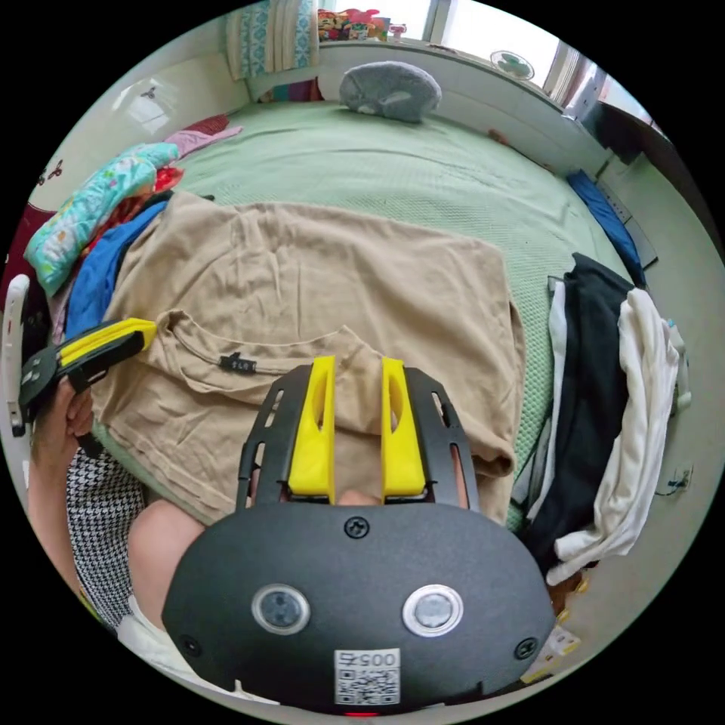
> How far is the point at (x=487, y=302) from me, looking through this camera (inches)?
8.0 inches
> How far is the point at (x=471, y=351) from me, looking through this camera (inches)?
7.3 inches
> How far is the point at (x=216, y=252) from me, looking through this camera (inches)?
7.8 inches
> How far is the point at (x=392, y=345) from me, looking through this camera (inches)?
7.5 inches
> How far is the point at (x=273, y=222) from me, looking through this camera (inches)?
8.8 inches
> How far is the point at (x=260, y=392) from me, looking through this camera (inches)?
6.9 inches
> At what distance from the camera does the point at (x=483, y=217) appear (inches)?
10.3 inches
